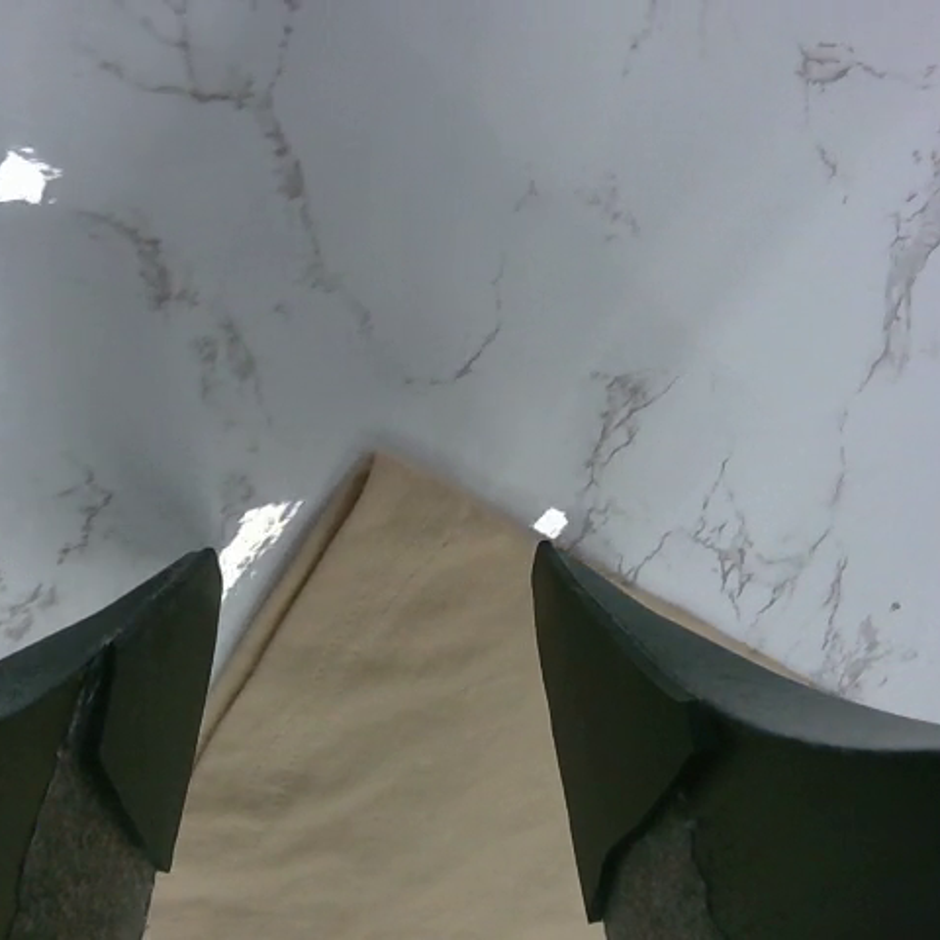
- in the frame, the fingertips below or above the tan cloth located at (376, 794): above
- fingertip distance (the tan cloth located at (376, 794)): 8.0 cm
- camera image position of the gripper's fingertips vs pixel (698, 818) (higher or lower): higher
